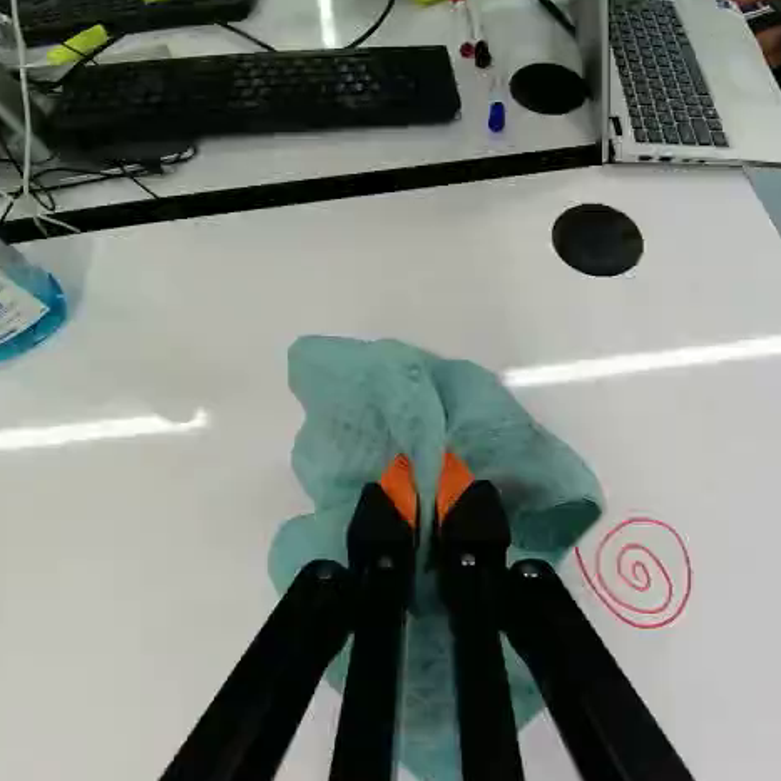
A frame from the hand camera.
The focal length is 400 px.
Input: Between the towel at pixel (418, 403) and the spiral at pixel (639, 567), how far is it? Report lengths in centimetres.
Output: 23.6 centimetres
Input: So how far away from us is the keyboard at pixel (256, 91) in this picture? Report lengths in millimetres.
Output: 425 millimetres
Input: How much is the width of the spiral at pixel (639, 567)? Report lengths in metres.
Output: 0.079 metres
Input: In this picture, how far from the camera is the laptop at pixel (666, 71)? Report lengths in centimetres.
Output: 45.4 centimetres
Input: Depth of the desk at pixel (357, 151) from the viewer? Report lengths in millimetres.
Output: 433 millimetres
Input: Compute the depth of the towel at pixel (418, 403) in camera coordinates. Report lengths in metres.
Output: 0.168 metres
